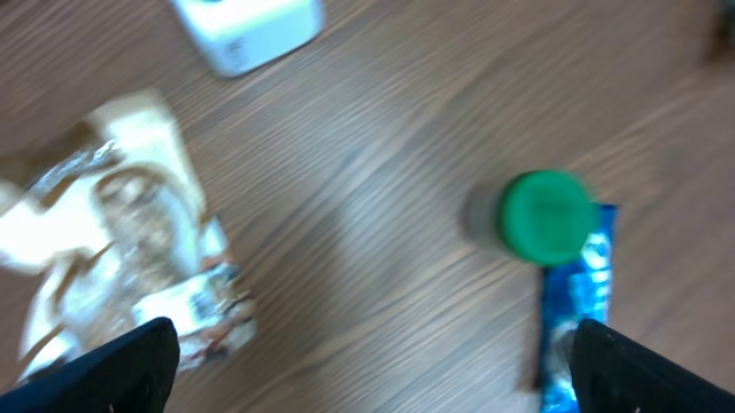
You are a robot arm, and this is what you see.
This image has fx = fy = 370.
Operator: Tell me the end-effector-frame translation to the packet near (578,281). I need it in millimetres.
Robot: 171 mm right; 115 mm down; 174 mm forward.
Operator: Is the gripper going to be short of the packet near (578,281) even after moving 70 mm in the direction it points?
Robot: Yes.
